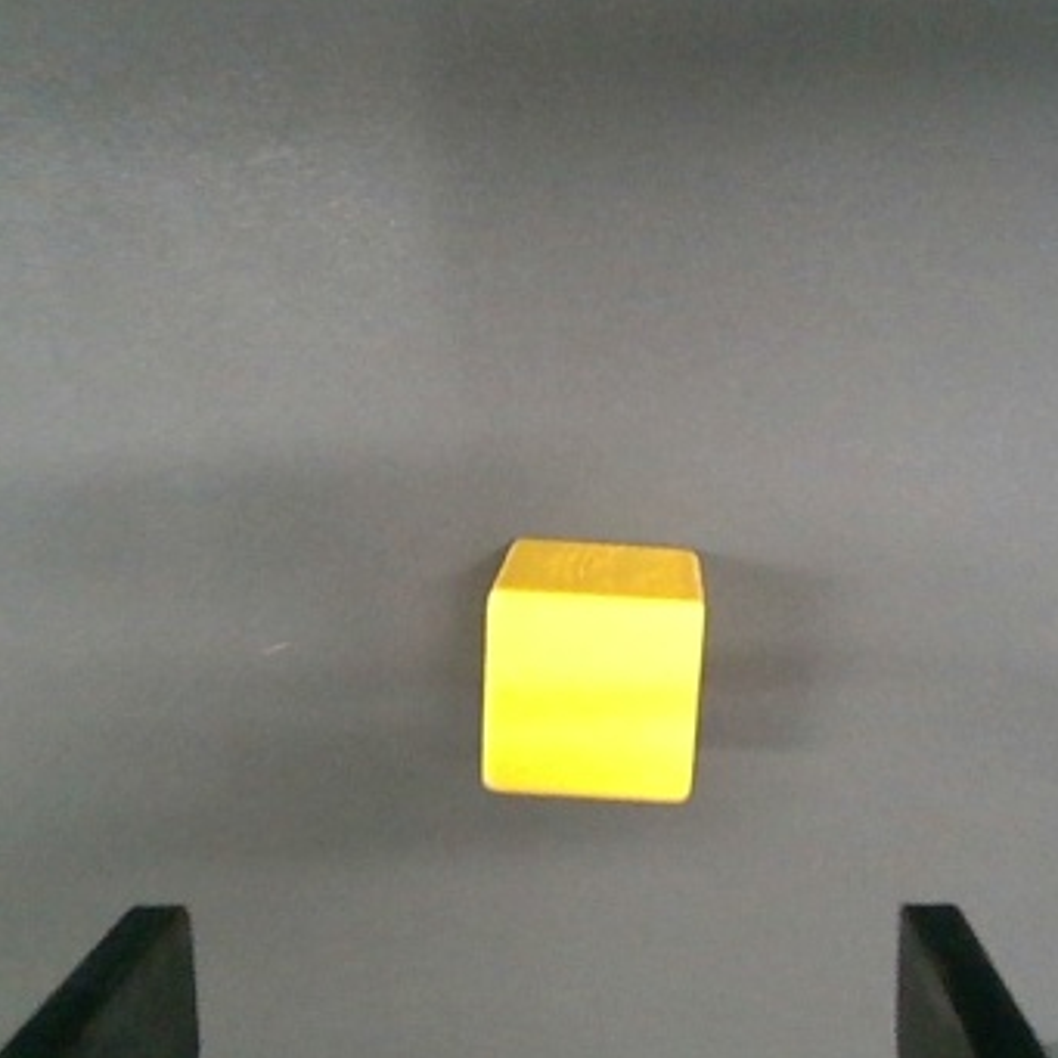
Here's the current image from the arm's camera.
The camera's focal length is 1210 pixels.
<question>In this image, is the block at (597, 625) narrower than 0.02 metres?
Options: Yes | No</question>
<answer>No</answer>
